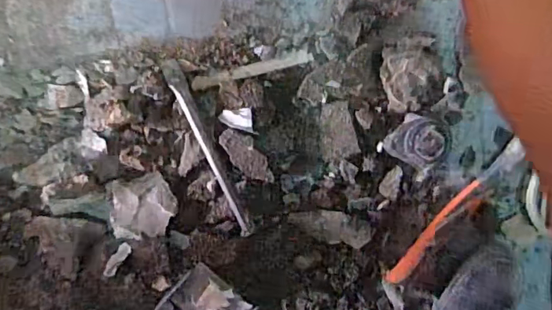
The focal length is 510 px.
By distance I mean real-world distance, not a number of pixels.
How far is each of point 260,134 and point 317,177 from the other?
9.4cm

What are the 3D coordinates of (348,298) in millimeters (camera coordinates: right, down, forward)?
(100, 198, 699)

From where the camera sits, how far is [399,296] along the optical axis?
0.682m

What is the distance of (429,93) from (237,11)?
272 mm

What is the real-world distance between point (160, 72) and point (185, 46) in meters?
0.047

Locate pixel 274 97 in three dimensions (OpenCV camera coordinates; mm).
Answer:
(-2, -74, 652)

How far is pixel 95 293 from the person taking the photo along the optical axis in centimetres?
65.8

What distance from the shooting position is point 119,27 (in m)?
0.650

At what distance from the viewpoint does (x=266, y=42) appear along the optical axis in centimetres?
65.4

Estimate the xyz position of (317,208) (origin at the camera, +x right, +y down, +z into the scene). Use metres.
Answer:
(0.055, 0.072, 0.678)

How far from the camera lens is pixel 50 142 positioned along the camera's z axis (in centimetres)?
63.9

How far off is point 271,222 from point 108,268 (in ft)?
0.722

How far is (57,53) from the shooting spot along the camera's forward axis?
25.68 inches

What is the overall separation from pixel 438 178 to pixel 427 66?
0.503 feet

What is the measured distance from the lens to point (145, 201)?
65.2 centimetres

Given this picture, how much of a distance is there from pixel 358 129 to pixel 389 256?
0.180 m

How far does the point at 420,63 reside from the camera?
2.166 ft

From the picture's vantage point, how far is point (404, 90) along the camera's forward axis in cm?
66.2
